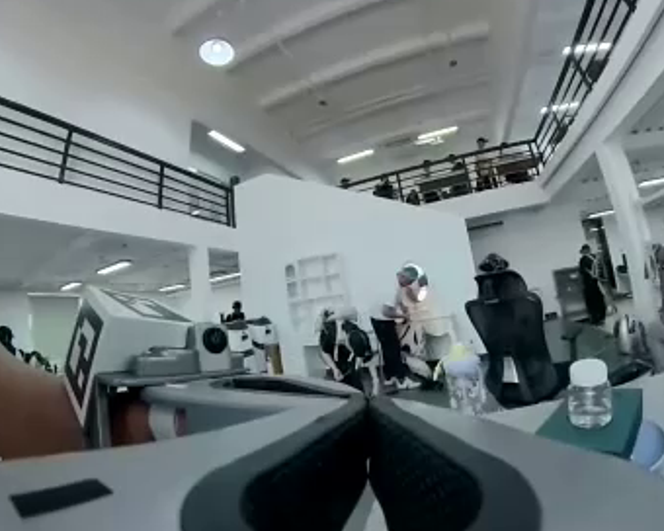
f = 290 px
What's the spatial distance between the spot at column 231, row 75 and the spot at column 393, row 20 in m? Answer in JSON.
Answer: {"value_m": 3.17}
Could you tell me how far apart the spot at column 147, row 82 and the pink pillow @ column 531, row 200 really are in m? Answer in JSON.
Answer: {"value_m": null}
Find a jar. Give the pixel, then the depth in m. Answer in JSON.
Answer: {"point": [590, 393], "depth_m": 0.36}
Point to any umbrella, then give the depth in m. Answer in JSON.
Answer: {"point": null, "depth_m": null}
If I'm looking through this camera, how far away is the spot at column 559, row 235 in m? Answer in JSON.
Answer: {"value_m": 4.73}
